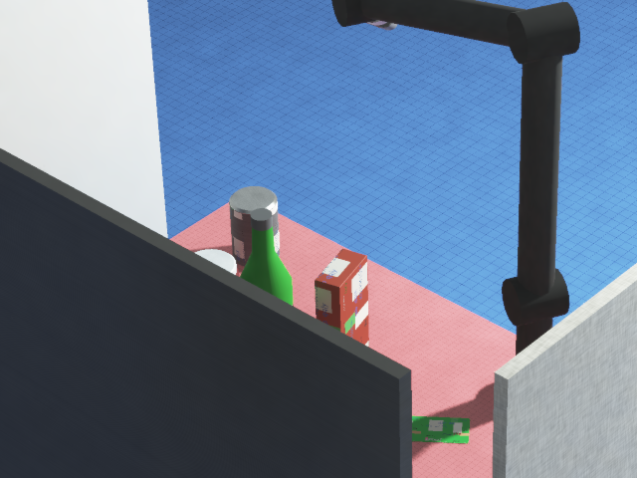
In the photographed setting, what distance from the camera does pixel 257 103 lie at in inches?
206.30

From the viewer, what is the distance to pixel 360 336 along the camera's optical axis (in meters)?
3.215

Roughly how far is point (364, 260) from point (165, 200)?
1816 mm

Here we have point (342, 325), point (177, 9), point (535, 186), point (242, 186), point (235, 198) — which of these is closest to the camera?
point (535, 186)

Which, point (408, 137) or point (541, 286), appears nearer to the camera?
point (541, 286)

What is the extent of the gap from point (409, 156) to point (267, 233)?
6.678 ft

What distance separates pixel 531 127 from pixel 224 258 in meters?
0.571

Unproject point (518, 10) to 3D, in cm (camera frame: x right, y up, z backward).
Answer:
(25.7, 29.4, -284.6)

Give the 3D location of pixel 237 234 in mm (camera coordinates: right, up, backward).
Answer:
(-125, 7, -3398)

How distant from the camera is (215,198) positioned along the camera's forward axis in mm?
4922

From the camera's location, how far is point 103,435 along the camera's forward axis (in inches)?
110.35

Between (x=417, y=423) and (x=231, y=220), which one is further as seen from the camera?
(x=231, y=220)

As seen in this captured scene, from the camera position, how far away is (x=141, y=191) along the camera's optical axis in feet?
12.216

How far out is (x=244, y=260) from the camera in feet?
11.218

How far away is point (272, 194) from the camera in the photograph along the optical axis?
133.75 inches

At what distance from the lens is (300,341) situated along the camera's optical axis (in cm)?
240.6

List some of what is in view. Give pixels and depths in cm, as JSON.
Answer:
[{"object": "box", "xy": [344, 295], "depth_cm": 312.2}]

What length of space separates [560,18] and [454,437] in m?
0.640
